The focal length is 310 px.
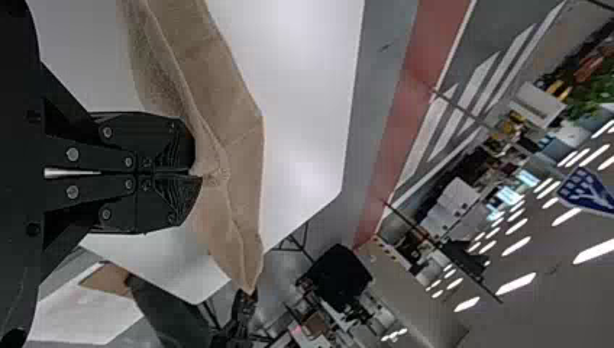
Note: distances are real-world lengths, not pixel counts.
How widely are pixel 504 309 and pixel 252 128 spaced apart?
600.0 cm

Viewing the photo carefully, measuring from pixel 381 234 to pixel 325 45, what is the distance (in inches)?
283.08

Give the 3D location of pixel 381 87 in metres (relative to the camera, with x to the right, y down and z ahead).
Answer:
(0.622, -0.710, 2.623)

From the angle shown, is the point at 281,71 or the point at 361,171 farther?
the point at 361,171

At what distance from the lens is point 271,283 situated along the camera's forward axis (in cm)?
430.2

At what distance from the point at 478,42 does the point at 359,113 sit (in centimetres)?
188.4

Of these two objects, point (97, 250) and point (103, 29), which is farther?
point (97, 250)

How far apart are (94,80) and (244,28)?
0.192m

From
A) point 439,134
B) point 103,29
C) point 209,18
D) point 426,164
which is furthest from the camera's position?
point 426,164

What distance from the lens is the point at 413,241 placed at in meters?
9.171

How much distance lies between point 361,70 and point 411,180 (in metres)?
4.030

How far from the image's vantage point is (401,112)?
10.816ft

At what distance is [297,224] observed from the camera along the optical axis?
105.0 centimetres

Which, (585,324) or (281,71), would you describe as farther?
(585,324)

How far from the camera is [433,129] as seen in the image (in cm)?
458.6

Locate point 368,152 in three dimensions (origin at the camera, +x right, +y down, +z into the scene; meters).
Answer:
(0.672, -0.215, 3.444)

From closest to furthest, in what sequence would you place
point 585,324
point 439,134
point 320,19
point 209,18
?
point 209,18, point 320,19, point 585,324, point 439,134

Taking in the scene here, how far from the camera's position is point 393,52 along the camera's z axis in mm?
2371

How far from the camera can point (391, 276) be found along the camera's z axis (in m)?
6.207

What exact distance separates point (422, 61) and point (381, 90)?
0.538 meters

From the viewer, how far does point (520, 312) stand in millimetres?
4621

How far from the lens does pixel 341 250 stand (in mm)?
4845

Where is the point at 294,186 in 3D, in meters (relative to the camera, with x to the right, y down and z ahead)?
(-0.034, 0.037, 0.846)
